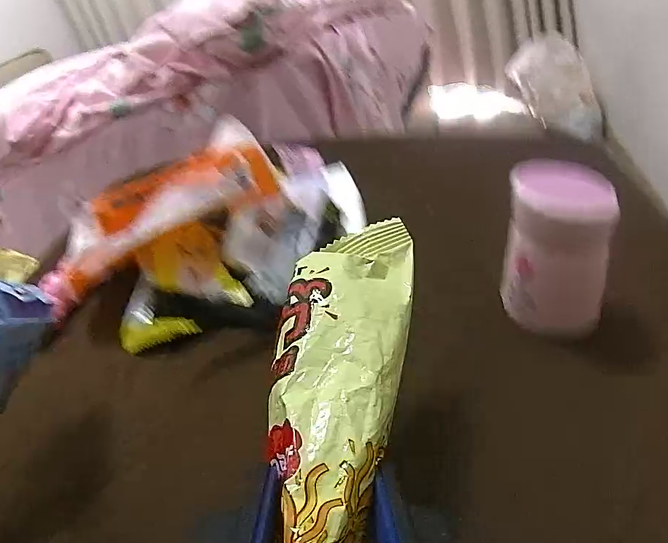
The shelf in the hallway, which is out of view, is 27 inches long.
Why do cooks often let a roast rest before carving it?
Resting helps the meat hold on to its juices when it is cut.
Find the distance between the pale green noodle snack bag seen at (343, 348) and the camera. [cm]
13
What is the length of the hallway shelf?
The hallway shelf is 27 inches long.
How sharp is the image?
The packet in front is fairly clear, but the things behind it are blurry.
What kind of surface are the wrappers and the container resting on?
They are resting on a plain dark brown surface.
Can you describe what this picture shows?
A pale yellow-green snack packet is held upright in a gripper over a dark brown surface, with a pile of colorful wrappers to the left, a pink lidded container to the right, and pink floral fabric behind.
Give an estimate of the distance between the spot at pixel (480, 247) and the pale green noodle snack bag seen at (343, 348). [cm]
17
